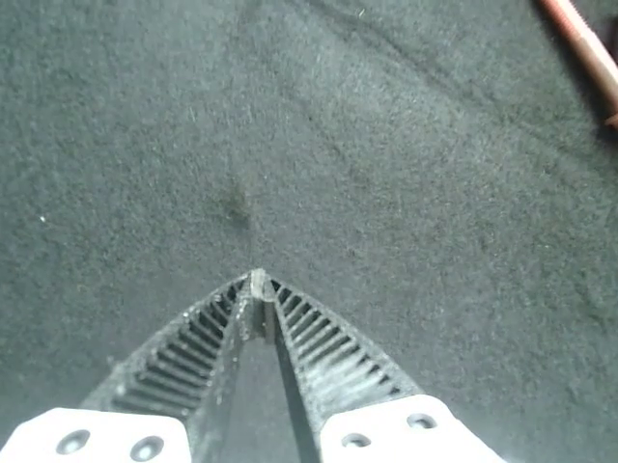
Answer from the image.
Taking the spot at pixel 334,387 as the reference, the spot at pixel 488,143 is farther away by 9.7 centimeters.
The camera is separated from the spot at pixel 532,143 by 18.9 centimeters.
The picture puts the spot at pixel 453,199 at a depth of 18.0 centimeters.
